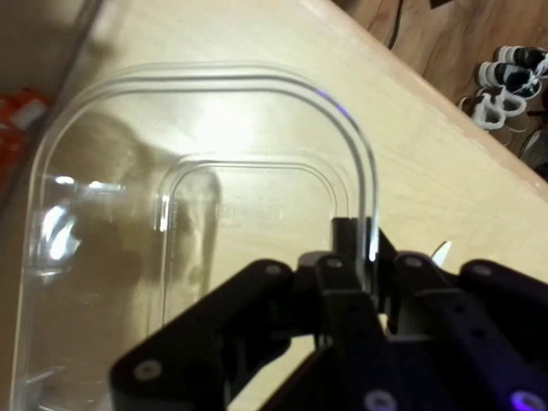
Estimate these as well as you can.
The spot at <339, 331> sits 87 millimetres from the camera.
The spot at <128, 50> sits 283 millimetres from the camera.
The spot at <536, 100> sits 1476 millimetres from the camera.
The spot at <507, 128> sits 1431 millimetres from the camera.
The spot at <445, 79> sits 1324 millimetres from the camera.
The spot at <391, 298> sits 127 millimetres from the camera.
